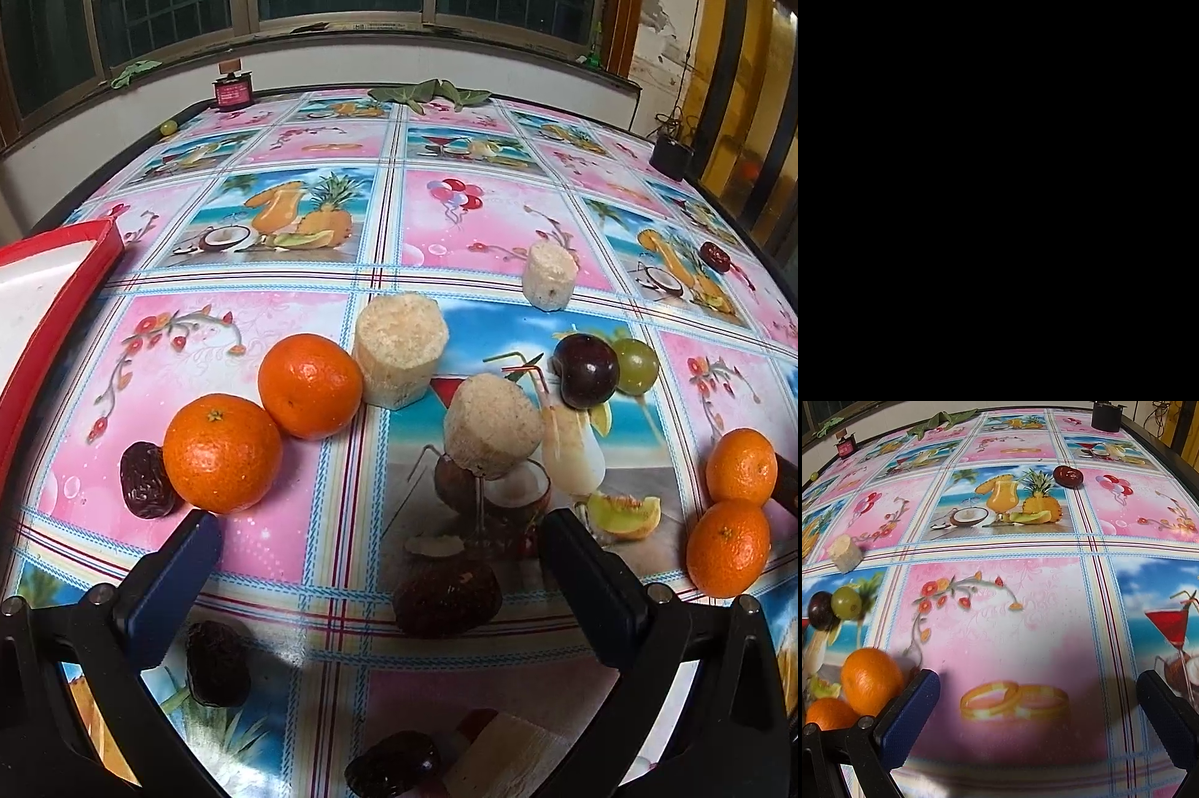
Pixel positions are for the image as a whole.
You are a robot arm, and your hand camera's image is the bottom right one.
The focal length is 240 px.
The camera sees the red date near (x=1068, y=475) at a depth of 19.7 cm.
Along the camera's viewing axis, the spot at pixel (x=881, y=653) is 10.5 cm out.
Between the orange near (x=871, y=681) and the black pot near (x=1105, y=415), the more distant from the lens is the black pot.
